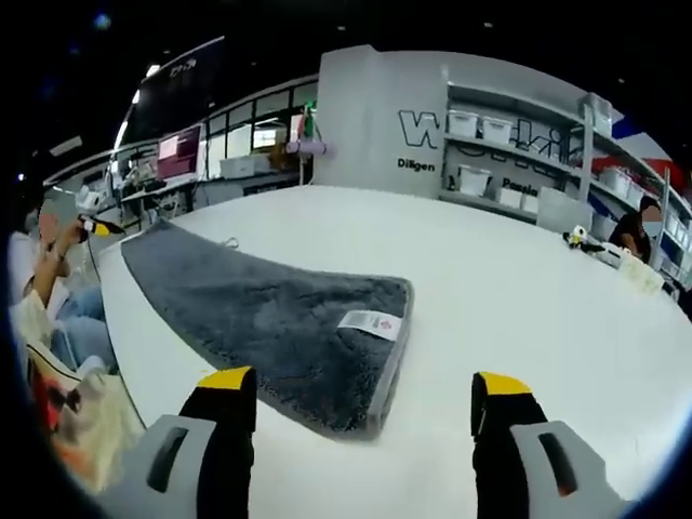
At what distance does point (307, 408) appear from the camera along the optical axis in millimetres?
132

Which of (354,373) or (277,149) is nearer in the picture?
(354,373)

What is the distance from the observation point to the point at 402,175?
2.604 meters

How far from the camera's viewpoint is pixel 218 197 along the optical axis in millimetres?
2120

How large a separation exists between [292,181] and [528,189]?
2.920 meters

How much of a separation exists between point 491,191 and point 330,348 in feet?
8.957

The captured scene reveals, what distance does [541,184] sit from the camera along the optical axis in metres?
1.891

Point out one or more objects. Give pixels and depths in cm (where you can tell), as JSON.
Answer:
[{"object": "towel", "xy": [270, 319], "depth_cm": 20.4}, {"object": "white label", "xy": [370, 322], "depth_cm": 19.4}, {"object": "seated person", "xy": [43, 293]}]

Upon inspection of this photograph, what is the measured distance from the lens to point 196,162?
0.697 m

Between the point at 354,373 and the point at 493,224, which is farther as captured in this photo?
the point at 493,224

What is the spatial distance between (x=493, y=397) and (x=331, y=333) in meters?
0.139

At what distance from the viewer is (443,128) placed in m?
1.728

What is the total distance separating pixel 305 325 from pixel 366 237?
0.994 ft

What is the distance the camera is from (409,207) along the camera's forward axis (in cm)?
80.3

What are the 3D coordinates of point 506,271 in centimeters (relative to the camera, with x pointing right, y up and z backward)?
(27.1, -0.3, -36.4)

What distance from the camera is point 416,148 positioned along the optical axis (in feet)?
7.852

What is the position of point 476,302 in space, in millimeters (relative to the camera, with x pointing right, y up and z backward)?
(153, -42, -275)

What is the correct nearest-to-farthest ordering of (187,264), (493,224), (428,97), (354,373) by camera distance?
1. (354,373)
2. (187,264)
3. (493,224)
4. (428,97)
